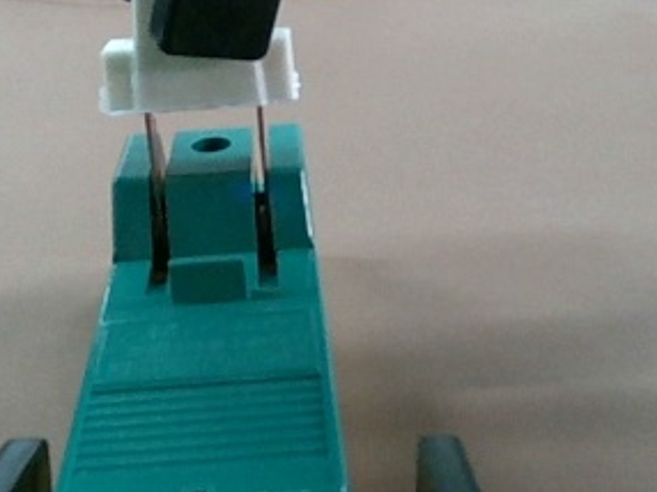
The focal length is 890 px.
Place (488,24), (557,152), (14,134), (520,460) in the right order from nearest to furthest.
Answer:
(520,460) < (557,152) < (14,134) < (488,24)

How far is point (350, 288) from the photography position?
23.6 centimetres

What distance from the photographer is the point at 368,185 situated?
29.2 centimetres

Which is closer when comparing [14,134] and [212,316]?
[212,316]

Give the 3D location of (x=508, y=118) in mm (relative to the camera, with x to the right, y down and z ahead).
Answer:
(69, -49, 342)

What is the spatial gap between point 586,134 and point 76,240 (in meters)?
0.185

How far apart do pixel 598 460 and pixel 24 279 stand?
0.155 meters

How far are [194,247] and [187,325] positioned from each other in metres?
0.023

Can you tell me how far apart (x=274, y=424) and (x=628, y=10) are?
0.411m

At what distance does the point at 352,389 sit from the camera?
20.0 centimetres

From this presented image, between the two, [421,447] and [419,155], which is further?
[419,155]

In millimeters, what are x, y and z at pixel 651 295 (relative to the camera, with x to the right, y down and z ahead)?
(82, 12, 231)

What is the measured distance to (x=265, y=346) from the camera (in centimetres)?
16.2

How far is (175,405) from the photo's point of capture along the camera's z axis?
14.9 centimetres

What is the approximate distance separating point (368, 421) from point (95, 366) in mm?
61

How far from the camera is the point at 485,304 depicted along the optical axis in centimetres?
22.8

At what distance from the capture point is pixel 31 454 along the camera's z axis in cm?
14.7

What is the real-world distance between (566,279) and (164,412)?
0.129 m

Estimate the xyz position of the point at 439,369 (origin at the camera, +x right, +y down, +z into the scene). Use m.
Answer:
(0.025, 0.028, 0.205)

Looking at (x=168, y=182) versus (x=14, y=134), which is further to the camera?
(x=14, y=134)

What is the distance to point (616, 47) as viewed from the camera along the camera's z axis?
0.422 meters

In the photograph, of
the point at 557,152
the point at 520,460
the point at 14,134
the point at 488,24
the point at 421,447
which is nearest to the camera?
the point at 421,447

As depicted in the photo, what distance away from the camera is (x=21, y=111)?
0.362 m
